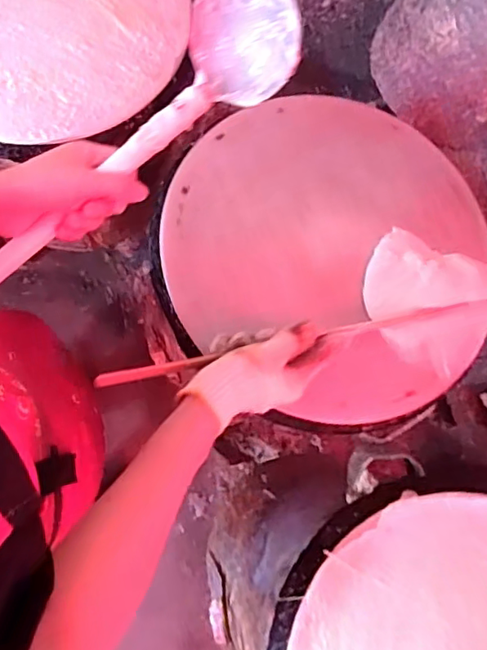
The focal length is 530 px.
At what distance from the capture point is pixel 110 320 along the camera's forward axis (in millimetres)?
1409

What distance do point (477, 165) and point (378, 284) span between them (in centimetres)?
54.7

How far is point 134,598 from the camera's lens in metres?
0.421

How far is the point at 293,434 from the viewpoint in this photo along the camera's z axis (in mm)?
1479

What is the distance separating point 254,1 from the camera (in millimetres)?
356

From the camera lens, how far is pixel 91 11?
0.596 m

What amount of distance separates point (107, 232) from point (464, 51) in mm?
669

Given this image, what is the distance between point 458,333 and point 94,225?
1.420 ft

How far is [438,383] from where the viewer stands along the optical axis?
0.645m

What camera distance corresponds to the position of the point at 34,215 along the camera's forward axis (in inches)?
14.53

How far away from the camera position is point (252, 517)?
0.896 metres

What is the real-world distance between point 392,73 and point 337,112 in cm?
41.2

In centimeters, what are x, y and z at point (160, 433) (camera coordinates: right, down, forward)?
(-7.7, 8.7, 47.3)

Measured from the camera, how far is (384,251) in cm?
63.1

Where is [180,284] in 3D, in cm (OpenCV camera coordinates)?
(-7.6, -5.2, 59.4)

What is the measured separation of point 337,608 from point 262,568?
0.183 meters

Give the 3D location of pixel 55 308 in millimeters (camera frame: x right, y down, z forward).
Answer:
(-498, -53, 1329)

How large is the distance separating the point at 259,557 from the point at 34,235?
0.573 m
